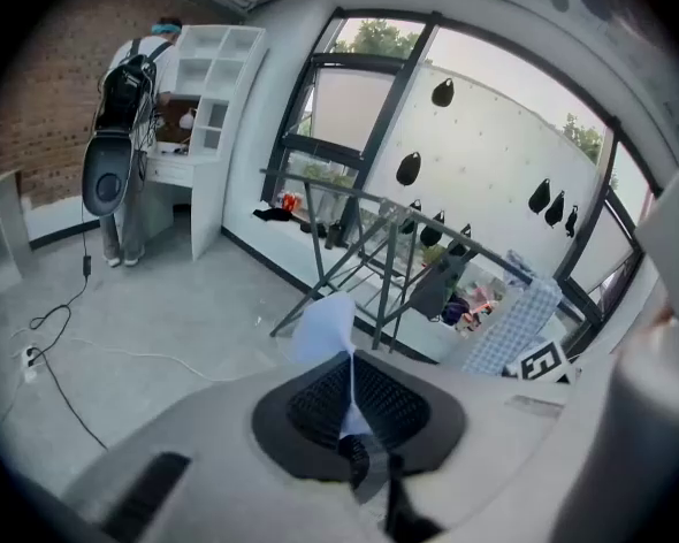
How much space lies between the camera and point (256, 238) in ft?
4.702

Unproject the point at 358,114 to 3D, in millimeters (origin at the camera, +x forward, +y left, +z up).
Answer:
(1092, -141, 1251)

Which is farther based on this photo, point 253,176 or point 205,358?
point 253,176

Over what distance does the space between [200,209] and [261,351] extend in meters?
1.112

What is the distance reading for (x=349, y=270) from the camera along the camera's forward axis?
116.7 centimetres

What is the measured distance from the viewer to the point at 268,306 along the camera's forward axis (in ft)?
3.763

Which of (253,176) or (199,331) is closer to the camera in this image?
(199,331)

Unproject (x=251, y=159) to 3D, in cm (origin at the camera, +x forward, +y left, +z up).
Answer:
(126.4, 77.0, 96.7)

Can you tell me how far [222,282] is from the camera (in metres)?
1.148

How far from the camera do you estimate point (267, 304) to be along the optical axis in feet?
3.804

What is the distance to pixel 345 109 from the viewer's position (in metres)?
1.114

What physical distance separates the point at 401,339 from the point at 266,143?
1.965 metres

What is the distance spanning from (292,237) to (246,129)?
1.054 meters

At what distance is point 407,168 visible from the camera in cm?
107.8

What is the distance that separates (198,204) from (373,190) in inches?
51.58

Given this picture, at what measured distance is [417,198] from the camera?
1126mm

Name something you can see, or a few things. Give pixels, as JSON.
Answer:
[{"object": "person", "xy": [166, 63]}, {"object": "red brick wall", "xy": [42, 115]}]

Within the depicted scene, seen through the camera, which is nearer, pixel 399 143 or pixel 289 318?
pixel 289 318
